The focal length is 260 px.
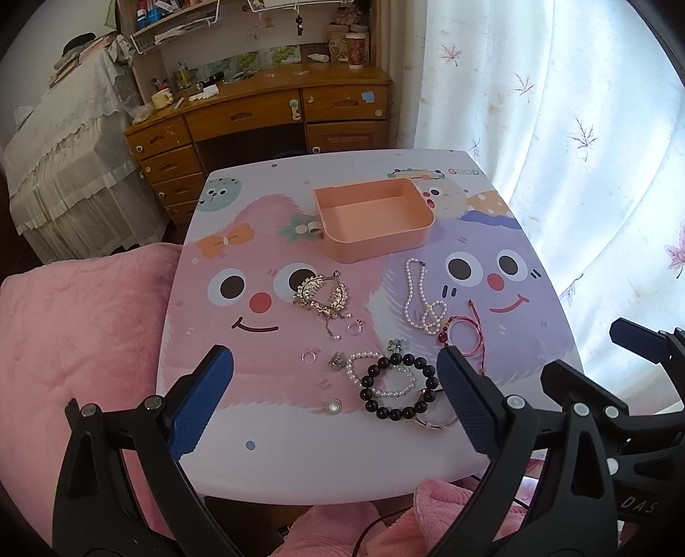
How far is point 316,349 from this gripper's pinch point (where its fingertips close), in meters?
0.213

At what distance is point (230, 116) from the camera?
0.863m

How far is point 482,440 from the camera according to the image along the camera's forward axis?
0.065m

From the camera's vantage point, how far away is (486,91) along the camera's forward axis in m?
0.405

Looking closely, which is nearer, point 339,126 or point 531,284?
point 531,284

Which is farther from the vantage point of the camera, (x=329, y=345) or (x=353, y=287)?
(x=353, y=287)

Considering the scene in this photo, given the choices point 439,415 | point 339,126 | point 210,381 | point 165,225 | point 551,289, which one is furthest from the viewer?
point 165,225

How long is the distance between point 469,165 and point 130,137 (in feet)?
4.377

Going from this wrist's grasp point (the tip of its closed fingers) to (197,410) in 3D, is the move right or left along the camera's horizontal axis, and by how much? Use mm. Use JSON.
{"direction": "left", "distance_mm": 49}

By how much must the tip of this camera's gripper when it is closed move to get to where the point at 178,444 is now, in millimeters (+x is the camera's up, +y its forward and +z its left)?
(-21, -72, 50)

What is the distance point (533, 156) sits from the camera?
0.338m

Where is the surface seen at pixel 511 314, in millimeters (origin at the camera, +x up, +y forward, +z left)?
(-70, 337, -271)

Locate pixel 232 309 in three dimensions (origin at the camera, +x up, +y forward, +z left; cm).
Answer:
(-6.0, 36.7, 15.3)

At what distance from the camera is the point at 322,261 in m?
0.408

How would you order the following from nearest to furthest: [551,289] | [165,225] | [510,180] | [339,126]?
[551,289]
[510,180]
[339,126]
[165,225]

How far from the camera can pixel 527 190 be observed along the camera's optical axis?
38.7 centimetres

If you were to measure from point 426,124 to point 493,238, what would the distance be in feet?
1.361

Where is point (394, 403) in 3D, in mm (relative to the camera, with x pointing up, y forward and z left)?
(-164, 285, -71)

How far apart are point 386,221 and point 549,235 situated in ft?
1.038

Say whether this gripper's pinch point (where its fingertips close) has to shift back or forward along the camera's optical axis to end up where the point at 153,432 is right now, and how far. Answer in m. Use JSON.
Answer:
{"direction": "back", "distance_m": 0.079}

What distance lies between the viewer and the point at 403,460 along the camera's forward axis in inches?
9.53

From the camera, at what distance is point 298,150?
113.0cm

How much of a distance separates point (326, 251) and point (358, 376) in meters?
0.198

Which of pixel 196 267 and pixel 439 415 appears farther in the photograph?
pixel 196 267

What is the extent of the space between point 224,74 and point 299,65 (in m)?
0.413

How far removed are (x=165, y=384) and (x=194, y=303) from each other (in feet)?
0.450

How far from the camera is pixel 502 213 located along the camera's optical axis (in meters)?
0.460
